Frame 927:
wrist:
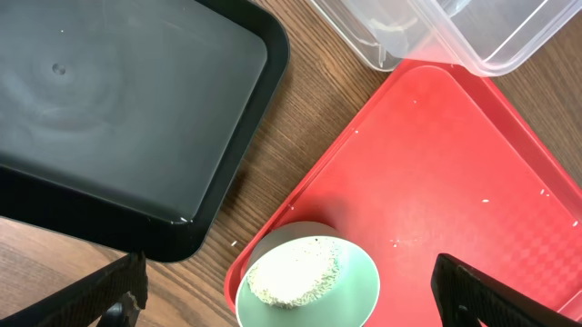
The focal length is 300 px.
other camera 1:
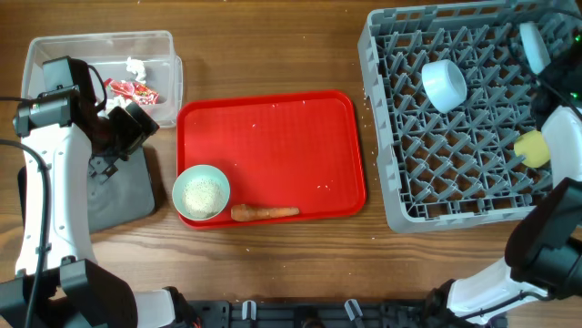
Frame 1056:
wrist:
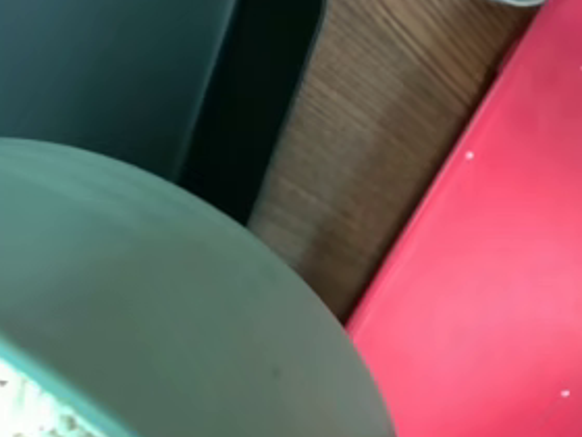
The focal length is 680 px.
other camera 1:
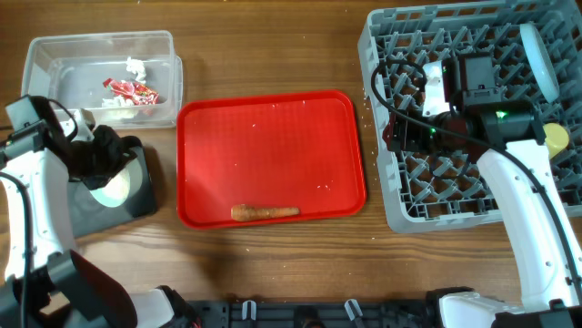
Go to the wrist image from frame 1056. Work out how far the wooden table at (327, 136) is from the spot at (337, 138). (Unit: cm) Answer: 0.4cm
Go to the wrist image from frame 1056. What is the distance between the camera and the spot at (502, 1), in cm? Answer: 21.0cm
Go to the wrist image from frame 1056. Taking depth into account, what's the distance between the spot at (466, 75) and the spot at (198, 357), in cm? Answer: 18.4cm
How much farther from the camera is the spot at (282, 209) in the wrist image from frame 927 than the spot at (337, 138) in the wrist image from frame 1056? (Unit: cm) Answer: 3.3cm
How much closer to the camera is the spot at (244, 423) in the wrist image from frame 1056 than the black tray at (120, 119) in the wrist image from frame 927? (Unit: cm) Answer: 15.0cm
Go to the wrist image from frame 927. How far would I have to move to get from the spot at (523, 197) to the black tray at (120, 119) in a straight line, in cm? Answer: 38.2cm
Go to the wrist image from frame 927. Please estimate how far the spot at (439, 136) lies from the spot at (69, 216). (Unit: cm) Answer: 30.3cm
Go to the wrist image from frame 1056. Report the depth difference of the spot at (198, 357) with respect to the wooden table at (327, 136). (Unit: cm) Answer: -14.9cm
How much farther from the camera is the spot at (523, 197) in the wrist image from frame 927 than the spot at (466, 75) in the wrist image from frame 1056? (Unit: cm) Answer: 7.8cm
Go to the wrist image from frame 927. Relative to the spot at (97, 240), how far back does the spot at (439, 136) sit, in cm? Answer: 5.8cm
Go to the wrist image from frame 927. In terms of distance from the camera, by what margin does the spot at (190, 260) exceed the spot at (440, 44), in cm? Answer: 11.5cm
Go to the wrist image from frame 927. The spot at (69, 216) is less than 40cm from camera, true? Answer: yep
